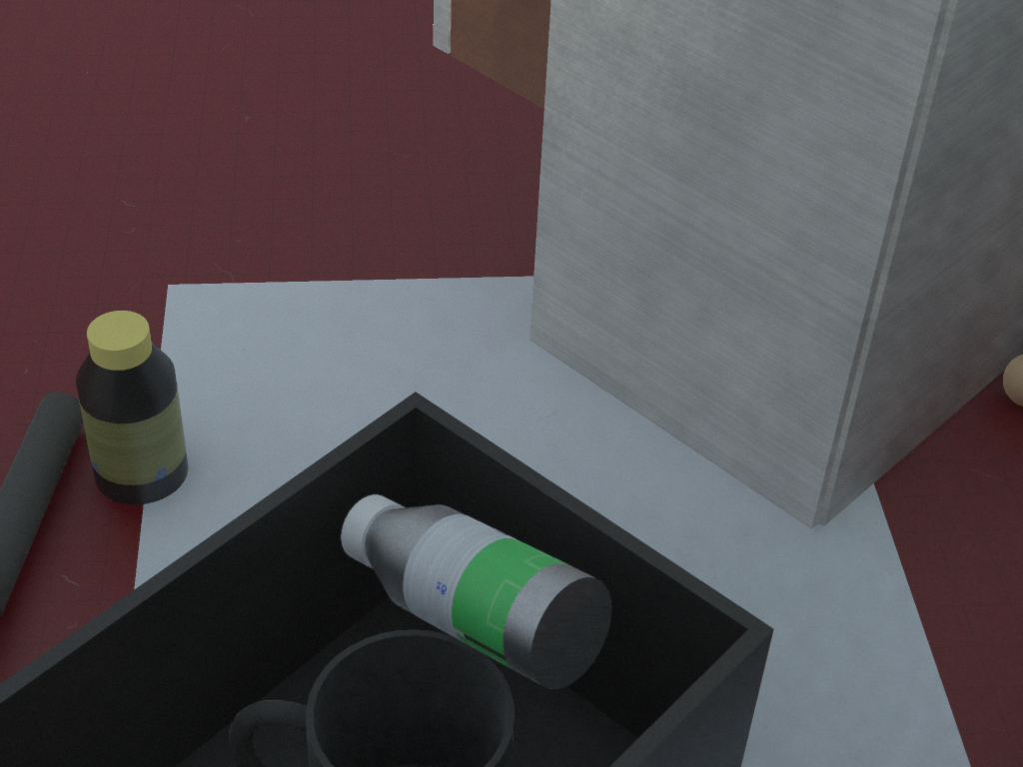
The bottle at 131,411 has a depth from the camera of 79.8 centimetres.
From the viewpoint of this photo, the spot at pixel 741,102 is 74.0 centimetres away.
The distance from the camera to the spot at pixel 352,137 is 109.9 centimetres.
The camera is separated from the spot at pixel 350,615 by 78.0 centimetres.
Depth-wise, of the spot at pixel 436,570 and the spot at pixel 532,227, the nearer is the spot at pixel 436,570.
